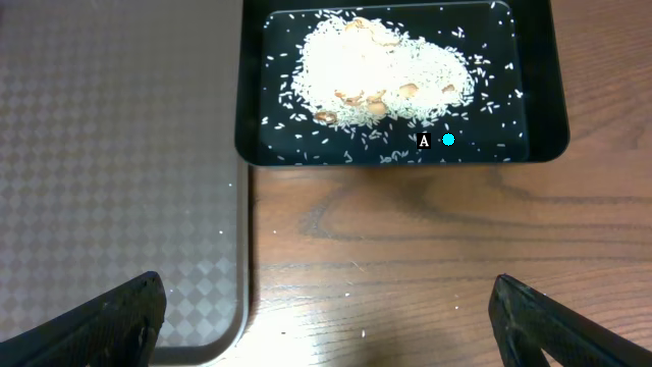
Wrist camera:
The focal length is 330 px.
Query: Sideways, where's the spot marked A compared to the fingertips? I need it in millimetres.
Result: right: 114mm
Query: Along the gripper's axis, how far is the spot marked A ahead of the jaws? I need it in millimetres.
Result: about 220mm
